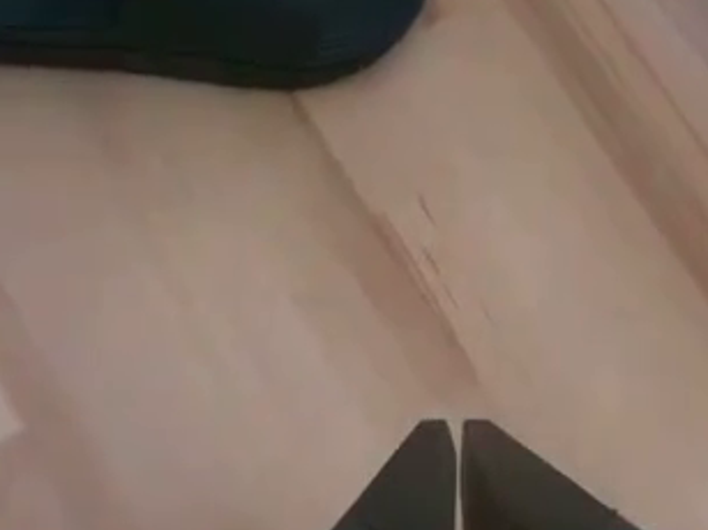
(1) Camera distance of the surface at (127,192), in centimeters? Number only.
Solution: 26.5
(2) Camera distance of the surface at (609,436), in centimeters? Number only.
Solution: 27.1
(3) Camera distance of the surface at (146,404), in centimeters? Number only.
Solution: 23.8
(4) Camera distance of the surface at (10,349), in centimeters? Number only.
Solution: 23.6
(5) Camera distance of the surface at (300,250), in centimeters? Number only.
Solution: 27.2
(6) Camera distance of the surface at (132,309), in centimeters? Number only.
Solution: 24.9
